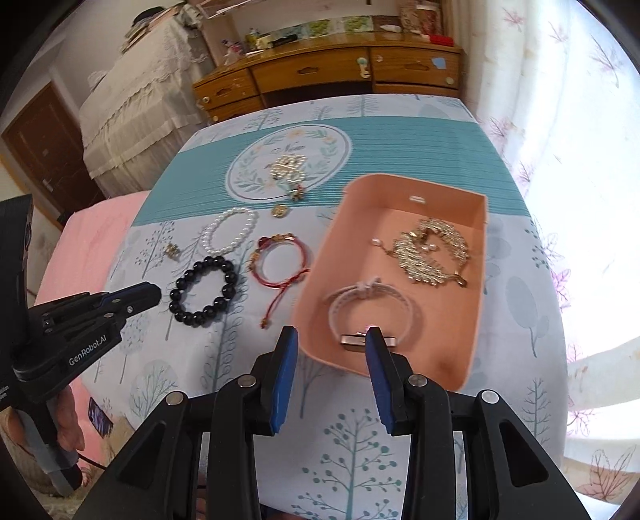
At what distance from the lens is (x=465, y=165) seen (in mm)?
276

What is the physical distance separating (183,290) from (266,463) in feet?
0.709

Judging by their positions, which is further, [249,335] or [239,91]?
[239,91]

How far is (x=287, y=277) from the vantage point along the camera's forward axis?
24.3 cm

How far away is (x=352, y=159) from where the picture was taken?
314mm

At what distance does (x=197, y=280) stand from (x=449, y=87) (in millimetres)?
1026

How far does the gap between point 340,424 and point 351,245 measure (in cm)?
16.2

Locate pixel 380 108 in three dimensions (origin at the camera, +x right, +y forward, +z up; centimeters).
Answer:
(9.6, 38.4, 32.0)

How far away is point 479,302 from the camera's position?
5.79 inches

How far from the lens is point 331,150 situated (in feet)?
1.092

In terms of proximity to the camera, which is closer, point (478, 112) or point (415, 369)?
point (415, 369)

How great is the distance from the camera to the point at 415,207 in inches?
9.34

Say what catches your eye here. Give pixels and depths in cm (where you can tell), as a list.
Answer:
- gold leaf brooch [430,256]: 22.0 cm
- white curtain [560,119]
- wooden dresser [331,76]: 73.6 cm
- red cord bracelet [277,260]
- round printed emblem [316,149]: 34.1 cm
- peach box [478,288]: 16.0 cm

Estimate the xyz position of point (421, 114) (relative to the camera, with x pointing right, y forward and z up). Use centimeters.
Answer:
(16.7, 35.6, 29.5)

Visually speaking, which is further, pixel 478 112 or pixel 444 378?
pixel 478 112

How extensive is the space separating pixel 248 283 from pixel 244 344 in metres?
0.065

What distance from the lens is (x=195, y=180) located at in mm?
379

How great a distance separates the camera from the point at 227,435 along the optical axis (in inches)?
1.97
